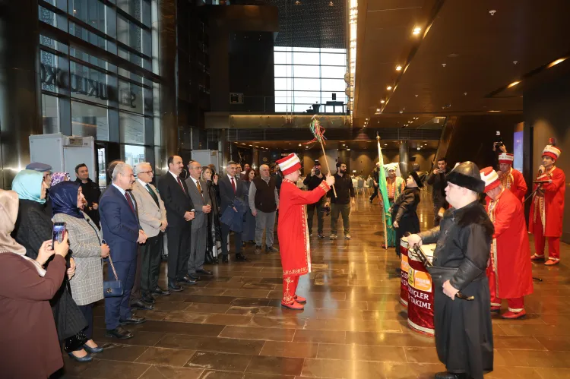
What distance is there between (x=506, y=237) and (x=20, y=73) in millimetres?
8298

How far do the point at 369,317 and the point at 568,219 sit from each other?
628 cm

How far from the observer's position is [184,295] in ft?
17.2

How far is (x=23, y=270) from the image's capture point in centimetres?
197

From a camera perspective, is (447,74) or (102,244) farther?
(447,74)

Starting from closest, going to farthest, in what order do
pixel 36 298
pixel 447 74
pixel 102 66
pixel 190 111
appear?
pixel 36 298 → pixel 447 74 → pixel 102 66 → pixel 190 111

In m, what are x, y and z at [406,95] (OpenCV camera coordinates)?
(3.49, -2.71, 11.23)

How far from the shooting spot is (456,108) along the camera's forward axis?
547 inches

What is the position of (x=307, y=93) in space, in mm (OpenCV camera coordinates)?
(1536, -6611, 26734)

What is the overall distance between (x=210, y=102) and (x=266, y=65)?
594cm

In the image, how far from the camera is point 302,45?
26.8 m

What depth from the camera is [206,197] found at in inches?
251

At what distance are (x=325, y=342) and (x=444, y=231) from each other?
1.74m

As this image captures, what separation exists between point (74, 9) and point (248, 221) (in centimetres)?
758

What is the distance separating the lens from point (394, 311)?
446cm

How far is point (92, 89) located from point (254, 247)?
6.90 meters

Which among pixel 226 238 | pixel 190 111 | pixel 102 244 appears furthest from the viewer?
pixel 190 111

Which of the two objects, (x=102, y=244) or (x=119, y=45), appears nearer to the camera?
(x=102, y=244)

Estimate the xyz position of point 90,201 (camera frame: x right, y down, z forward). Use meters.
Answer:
(-3.41, 0.21, 6.83)

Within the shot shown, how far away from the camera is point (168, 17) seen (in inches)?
539

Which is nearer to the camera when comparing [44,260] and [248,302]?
[44,260]

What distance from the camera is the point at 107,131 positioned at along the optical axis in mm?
11961

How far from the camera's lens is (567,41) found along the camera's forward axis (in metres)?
6.28
